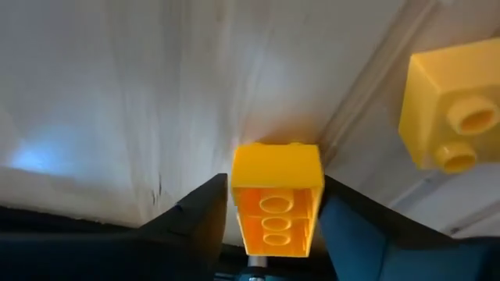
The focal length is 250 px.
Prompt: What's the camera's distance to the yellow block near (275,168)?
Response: Roughly 92 mm.

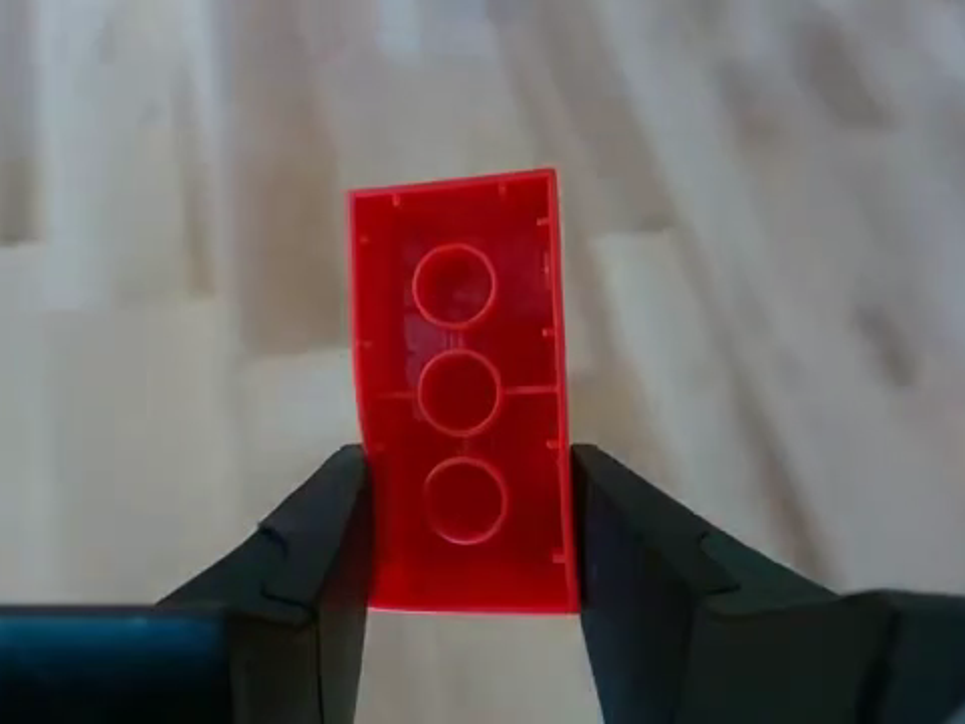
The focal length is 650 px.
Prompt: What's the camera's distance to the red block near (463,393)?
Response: Roughly 99 mm.

